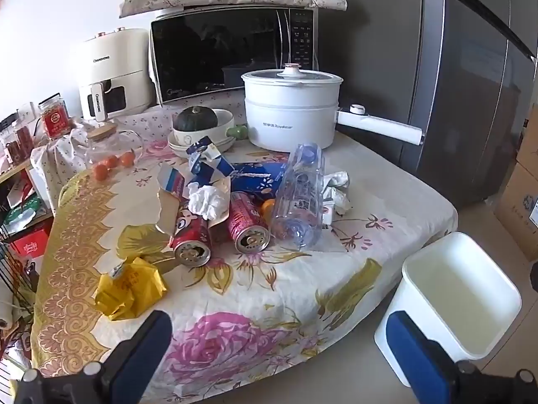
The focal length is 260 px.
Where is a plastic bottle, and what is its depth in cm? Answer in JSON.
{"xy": [294, 225], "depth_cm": 28.2}
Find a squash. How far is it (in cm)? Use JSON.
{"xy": [193, 118], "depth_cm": 50.5}
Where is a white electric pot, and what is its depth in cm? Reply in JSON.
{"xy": [290, 103], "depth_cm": 46.3}
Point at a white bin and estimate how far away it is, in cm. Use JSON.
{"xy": [454, 291], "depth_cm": 47.7}
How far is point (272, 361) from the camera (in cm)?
36.5
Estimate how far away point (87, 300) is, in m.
0.280
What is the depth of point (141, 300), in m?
0.279
